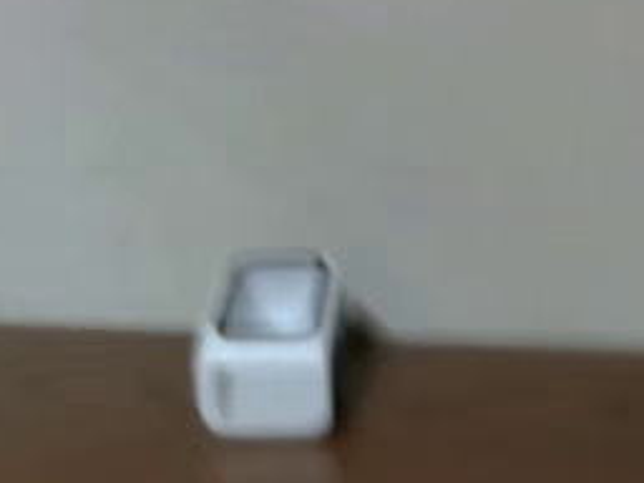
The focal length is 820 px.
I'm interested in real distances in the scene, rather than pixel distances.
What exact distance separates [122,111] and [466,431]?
1.201ft

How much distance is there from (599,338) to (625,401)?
2.75 inches

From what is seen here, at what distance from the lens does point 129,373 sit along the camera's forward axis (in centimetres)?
65.1

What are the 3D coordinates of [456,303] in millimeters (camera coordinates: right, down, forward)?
(105, 48, 625)

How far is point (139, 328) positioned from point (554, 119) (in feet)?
1.294

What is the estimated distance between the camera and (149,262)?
2.298 feet

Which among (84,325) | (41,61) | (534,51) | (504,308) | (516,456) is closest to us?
(516,456)

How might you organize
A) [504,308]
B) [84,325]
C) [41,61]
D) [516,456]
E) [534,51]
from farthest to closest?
[84,325]
[41,61]
[504,308]
[534,51]
[516,456]

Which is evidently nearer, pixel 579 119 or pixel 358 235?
pixel 579 119

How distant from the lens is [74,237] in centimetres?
71.7

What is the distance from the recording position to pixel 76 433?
56.5 cm

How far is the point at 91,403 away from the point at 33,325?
0.186 m

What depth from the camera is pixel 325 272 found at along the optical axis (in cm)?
57.0

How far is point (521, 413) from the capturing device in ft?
1.754

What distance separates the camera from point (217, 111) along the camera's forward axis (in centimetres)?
63.7

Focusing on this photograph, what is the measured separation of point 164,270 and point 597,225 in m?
0.353

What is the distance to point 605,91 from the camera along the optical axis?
0.546 meters

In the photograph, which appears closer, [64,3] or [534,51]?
[534,51]

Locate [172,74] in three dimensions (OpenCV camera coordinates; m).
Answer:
(-0.112, -0.126, 0.639)

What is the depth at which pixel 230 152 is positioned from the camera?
644mm

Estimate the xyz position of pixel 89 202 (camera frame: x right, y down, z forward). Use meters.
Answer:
(-0.193, -0.031, 0.700)

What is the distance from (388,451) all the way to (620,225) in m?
0.231

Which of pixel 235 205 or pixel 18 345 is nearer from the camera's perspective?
pixel 235 205
